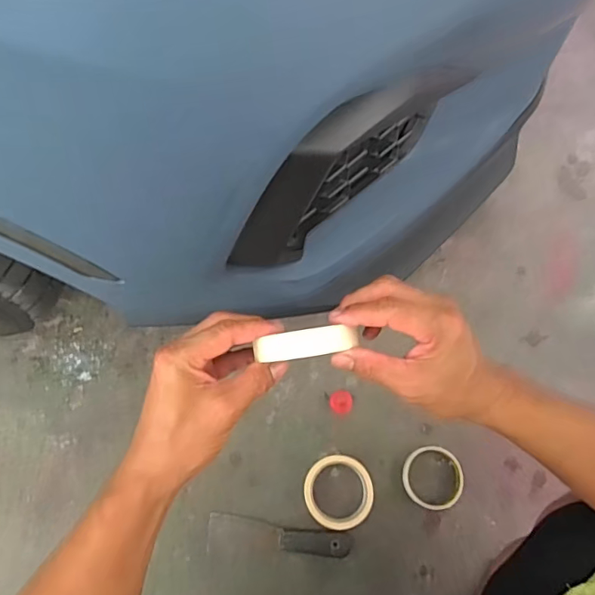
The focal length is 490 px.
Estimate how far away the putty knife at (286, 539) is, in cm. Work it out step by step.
Edges: (207, 533), (352, 547)
Actual size across the line of sight ≈ 20.5 cm
Apparent size = √((352 − 207)² + (547 − 533)²) = 146 px
Distance from the camera = focal length × actual size / apparent size = 490 × 20.5 / 146 = 68.8 cm
